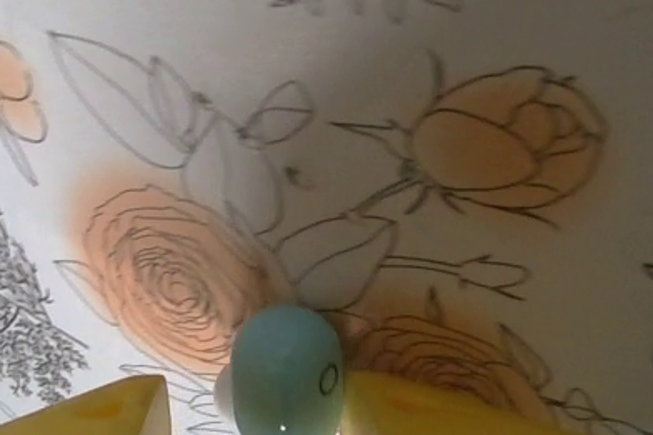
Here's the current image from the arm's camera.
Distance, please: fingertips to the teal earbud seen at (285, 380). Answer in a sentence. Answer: That's about 10 mm.
